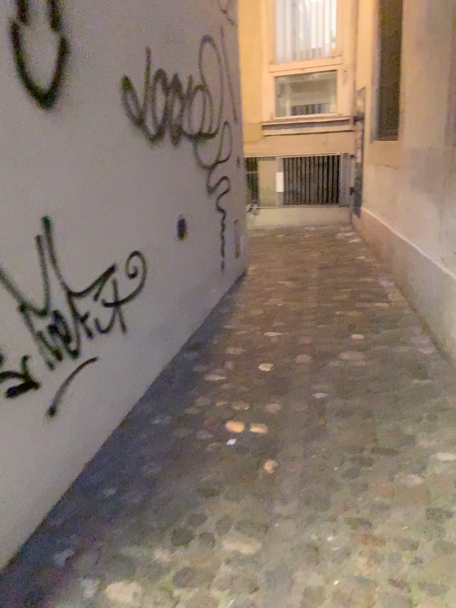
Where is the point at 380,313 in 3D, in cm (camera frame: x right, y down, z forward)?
(97, 10, 322)

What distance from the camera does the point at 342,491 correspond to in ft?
5.92

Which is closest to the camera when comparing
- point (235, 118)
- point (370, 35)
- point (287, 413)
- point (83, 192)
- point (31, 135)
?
point (31, 135)

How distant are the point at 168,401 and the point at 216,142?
1848mm

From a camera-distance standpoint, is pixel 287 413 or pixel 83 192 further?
pixel 287 413

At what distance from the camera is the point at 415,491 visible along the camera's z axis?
178 centimetres

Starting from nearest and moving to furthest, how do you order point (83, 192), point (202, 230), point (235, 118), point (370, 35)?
point (83, 192)
point (202, 230)
point (235, 118)
point (370, 35)

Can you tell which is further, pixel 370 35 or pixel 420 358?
pixel 370 35

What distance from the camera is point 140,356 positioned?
2406mm

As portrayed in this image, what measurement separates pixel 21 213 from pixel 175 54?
60.0 inches

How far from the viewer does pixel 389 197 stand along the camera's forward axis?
12.9 ft

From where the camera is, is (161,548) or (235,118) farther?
(235,118)

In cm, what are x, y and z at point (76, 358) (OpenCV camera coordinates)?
(-57, 23, 191)

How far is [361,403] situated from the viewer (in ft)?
7.56

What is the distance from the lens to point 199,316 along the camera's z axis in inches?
126

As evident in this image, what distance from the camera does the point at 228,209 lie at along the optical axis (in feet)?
12.0

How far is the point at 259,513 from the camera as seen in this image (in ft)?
5.68

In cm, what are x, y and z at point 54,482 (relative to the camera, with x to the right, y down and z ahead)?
(-61, 66, 179)

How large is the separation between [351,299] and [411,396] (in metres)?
1.24

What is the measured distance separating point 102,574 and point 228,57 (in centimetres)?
329

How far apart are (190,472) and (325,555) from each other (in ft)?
1.95

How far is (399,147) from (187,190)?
1.54 metres

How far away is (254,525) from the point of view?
1684mm
